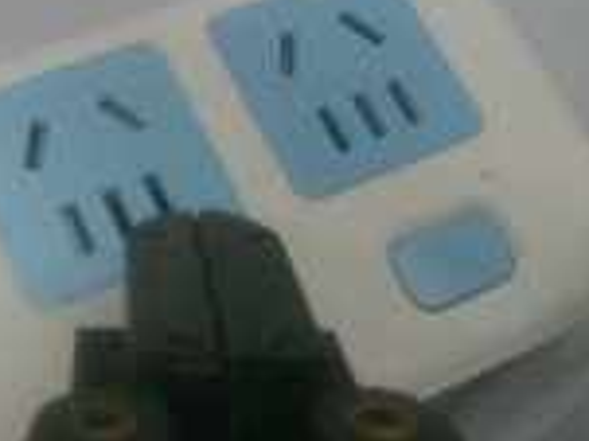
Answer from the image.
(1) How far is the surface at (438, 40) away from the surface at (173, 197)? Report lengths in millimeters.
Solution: 52 millimeters.
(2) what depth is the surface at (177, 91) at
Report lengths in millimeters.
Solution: 127 millimeters.
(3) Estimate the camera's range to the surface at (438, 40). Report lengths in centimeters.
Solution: 14.3 centimeters.
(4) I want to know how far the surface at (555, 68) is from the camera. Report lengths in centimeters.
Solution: 18.7 centimeters.
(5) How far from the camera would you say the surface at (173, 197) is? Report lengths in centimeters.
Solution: 12.1 centimeters.
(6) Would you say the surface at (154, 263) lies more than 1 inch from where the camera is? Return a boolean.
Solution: True
